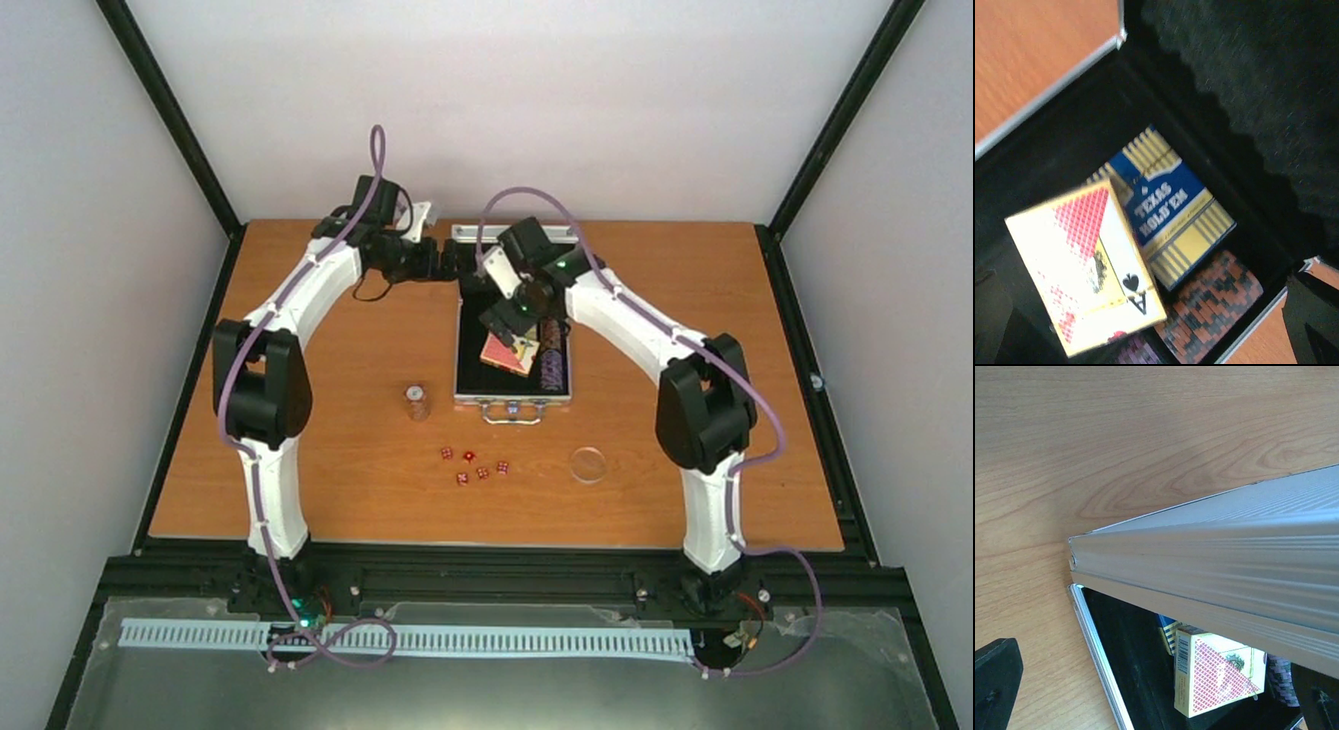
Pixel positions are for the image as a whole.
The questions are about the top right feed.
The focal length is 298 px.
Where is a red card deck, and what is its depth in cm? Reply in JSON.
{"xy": [1083, 267], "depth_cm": 16.7}
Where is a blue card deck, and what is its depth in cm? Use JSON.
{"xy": [1161, 206], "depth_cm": 19.8}
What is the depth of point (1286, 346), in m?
0.234
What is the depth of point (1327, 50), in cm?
9.6
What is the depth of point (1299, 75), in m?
0.112
